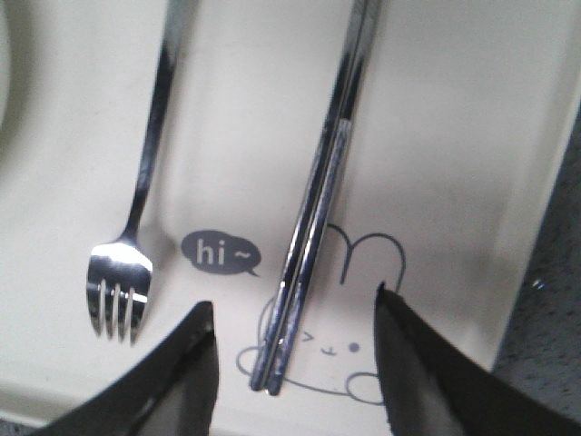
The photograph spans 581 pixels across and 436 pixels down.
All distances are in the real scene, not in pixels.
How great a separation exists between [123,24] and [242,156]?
0.063 metres

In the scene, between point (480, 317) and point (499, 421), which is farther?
point (480, 317)

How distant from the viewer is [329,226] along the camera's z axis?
176 millimetres

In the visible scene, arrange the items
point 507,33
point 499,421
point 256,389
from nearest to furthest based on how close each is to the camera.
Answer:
1. point 499,421
2. point 507,33
3. point 256,389

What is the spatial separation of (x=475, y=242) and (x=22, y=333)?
0.186 metres

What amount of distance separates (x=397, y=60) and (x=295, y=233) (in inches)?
2.93

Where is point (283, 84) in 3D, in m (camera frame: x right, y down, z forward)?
(-0.001, -0.046, 0.166)

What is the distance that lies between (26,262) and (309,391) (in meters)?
0.126

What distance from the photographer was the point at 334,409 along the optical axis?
0.617 feet

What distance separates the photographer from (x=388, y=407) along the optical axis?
95 millimetres

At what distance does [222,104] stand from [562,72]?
4.83 inches

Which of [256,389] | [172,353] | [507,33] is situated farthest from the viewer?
[256,389]

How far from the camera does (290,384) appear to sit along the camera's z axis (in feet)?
0.612

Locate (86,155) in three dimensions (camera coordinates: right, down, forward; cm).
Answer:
(-7.7, -2.0, 17.2)

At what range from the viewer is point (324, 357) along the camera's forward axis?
184 mm

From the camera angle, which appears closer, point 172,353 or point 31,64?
point 172,353

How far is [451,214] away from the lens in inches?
6.82

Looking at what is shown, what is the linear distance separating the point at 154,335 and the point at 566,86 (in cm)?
18.2

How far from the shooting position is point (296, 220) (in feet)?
0.571

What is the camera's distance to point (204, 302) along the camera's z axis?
0.123 m

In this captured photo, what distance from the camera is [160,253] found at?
17.8 cm

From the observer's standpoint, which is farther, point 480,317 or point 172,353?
point 480,317

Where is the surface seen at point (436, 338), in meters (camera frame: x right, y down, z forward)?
(0.029, 0.026, 0.089)
